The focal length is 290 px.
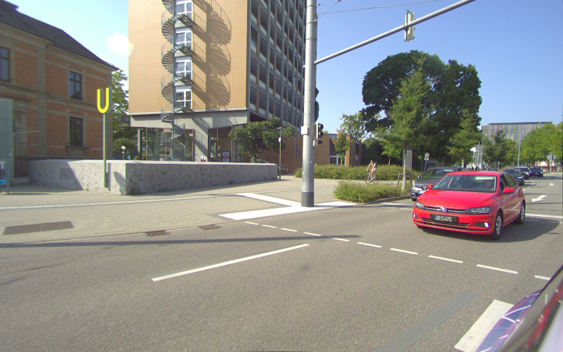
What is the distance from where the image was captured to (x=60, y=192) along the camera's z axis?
1228cm

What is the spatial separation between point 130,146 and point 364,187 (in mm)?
38188

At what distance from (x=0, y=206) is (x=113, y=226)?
4.75 m

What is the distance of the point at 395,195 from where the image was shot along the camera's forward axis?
14737 millimetres

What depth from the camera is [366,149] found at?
51.9 m

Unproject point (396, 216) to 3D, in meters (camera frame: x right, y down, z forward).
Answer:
(3.67, 1.31, 8.96)

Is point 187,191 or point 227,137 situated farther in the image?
point 227,137

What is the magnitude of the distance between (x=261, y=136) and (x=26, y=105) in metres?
21.2

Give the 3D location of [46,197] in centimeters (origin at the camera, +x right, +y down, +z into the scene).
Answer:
(-873, 91, 1098)

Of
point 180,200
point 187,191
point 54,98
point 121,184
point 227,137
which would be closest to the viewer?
point 180,200

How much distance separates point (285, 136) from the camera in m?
33.3

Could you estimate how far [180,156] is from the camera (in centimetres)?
3605

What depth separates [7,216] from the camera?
7788 millimetres

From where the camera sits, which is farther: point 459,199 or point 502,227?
point 502,227

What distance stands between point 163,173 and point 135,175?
1526 millimetres

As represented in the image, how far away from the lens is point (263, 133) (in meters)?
32.5

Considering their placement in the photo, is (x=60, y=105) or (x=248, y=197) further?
(x=60, y=105)

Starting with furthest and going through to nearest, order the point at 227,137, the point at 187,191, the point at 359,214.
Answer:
the point at 227,137 → the point at 187,191 → the point at 359,214

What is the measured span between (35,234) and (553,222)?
511 inches

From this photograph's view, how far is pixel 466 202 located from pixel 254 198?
313 inches

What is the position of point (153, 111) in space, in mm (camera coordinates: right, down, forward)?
(-16545, -7831, 38875)

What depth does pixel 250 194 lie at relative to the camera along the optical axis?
13467 millimetres

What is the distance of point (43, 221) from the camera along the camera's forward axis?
298 inches
